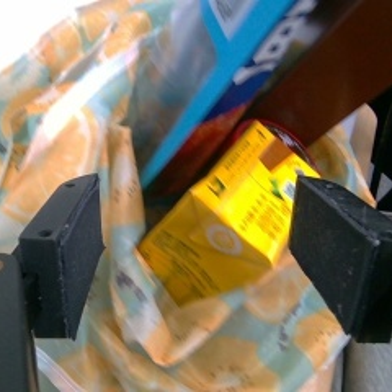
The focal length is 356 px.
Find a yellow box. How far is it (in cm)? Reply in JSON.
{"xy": [224, 221], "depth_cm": 12.8}
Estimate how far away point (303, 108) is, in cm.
22.0
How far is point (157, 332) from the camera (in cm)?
15.1
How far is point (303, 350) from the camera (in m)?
0.159
